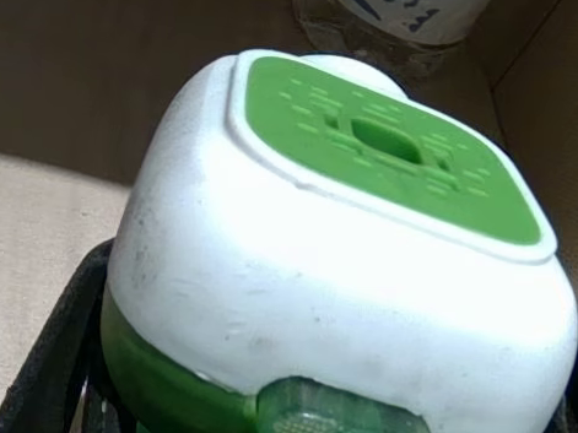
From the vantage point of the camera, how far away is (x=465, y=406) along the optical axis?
72 mm

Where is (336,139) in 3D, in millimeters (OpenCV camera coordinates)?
(4, -8, 82)

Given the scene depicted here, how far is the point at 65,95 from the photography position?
0.808 feet

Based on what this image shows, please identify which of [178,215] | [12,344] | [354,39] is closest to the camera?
[178,215]

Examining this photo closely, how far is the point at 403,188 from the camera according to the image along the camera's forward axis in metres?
0.080

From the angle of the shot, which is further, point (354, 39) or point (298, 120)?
point (354, 39)

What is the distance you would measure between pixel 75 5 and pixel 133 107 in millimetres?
51

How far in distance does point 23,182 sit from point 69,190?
12mm

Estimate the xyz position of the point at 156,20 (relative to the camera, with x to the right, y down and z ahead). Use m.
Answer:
(-0.049, -0.070, 0.291)

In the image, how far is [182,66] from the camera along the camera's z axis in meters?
0.278

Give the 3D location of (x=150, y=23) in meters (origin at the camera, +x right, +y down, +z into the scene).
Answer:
(-0.051, -0.068, 0.288)

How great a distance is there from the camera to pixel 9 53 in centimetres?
25.0

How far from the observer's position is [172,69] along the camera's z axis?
27.5 cm

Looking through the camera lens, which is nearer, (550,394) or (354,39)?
(550,394)

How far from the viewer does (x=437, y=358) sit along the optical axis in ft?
0.234

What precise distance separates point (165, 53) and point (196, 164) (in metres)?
0.215

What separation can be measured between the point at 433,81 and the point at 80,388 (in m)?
0.270

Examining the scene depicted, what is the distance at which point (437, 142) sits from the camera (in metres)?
0.092

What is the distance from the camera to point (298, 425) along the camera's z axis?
69mm

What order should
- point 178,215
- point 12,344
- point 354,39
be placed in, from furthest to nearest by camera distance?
1. point 354,39
2. point 12,344
3. point 178,215

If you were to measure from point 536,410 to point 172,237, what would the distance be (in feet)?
0.125

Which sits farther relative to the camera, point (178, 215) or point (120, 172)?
point (120, 172)

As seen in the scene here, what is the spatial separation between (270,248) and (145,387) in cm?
1.8
